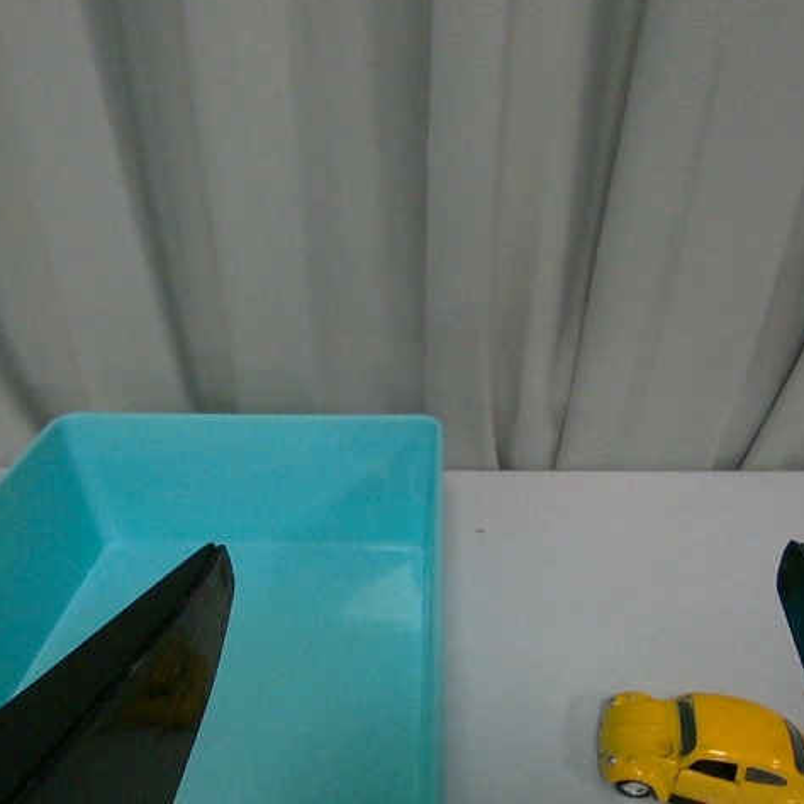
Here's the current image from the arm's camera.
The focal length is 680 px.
(1) Fingertips: closer than 0.1m to the yellow beetle toy located at (718, 747)?
Solution: no
(2) The teal bin located at (435, 501): still ahead of the fingertips after they advance 0.1m in the direction they face?
Solution: yes
